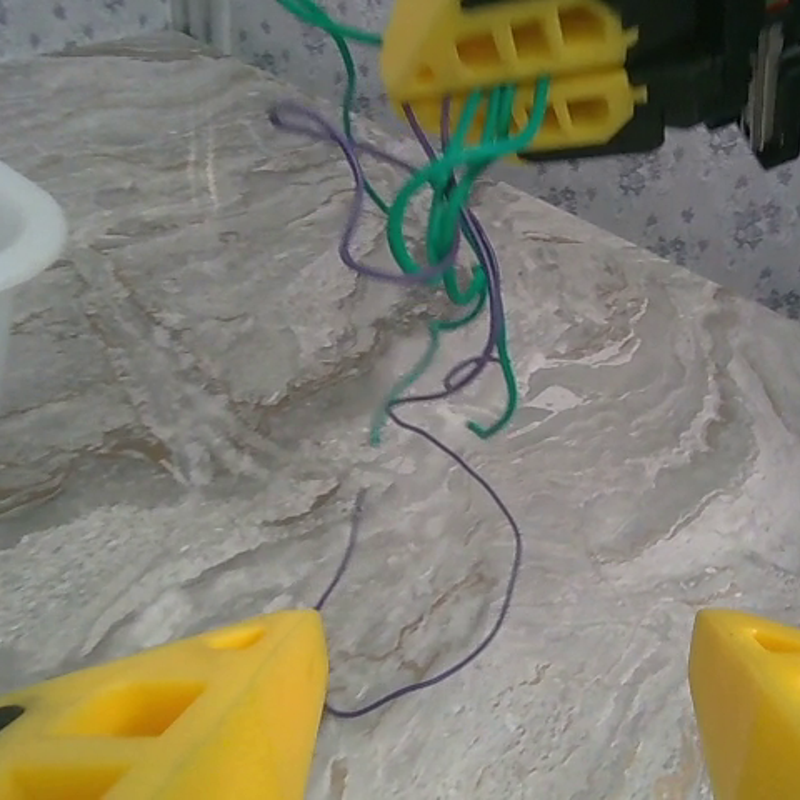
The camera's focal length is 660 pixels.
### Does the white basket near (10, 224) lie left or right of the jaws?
left

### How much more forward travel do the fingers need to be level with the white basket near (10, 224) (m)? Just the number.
0.168

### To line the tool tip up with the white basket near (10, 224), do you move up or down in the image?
up

